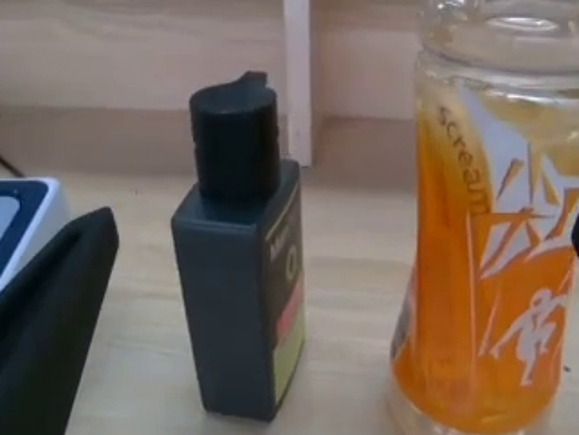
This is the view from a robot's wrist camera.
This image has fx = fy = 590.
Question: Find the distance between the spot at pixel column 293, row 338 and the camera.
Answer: 0.270 meters

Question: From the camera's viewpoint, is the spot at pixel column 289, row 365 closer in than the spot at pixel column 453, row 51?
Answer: no

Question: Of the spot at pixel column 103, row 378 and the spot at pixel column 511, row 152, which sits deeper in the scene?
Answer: the spot at pixel column 103, row 378

